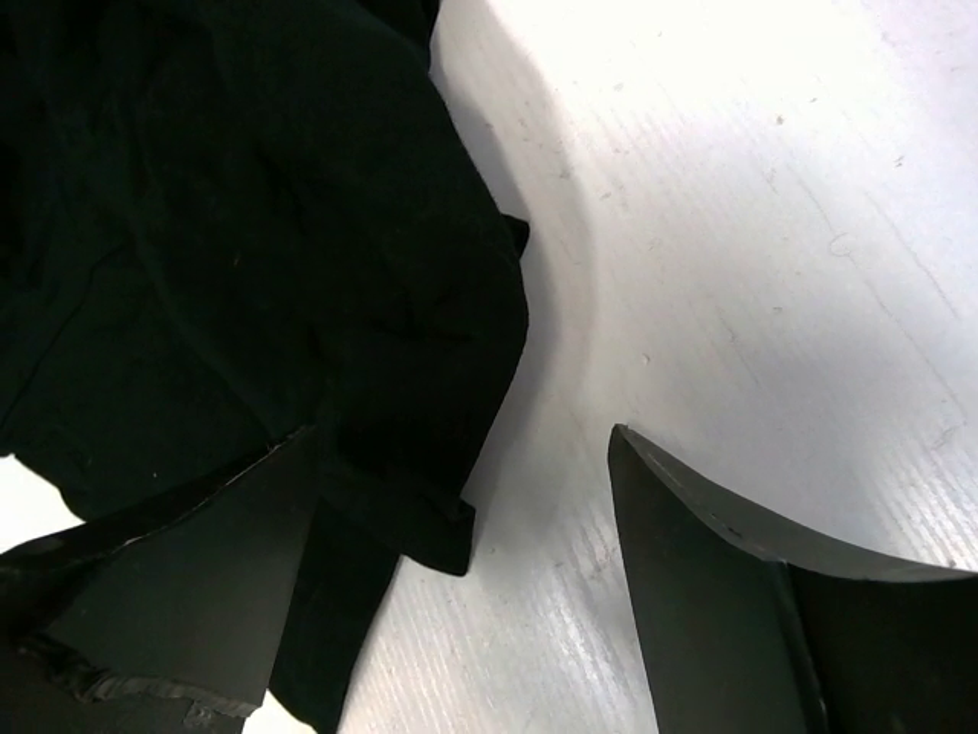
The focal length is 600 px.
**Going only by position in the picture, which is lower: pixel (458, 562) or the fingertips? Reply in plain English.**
In the picture, pixel (458, 562) appears lower than the fingertips.

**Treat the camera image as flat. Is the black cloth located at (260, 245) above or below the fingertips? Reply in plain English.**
The black cloth located at (260, 245) appears above the fingertips in the camera image.

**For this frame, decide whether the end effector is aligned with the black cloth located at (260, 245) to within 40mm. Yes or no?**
no

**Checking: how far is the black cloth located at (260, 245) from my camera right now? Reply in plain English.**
The distance between the lens and the black cloth located at (260, 245) is 187mm.

